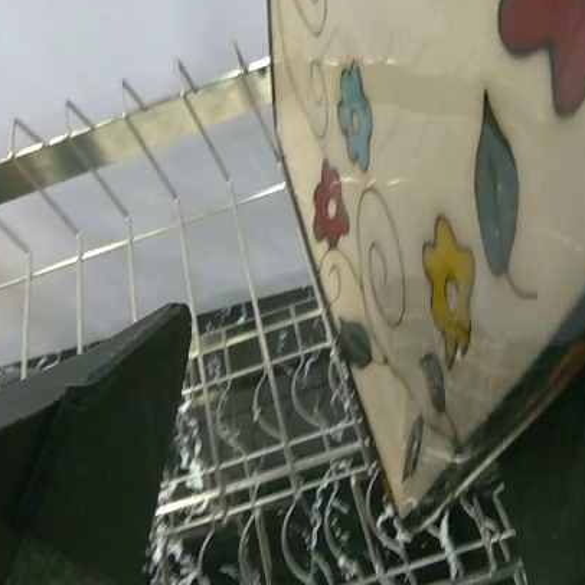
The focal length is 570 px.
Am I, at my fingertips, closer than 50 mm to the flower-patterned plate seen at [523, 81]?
no
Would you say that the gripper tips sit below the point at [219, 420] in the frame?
no
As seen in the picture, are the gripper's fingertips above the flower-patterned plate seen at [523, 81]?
no
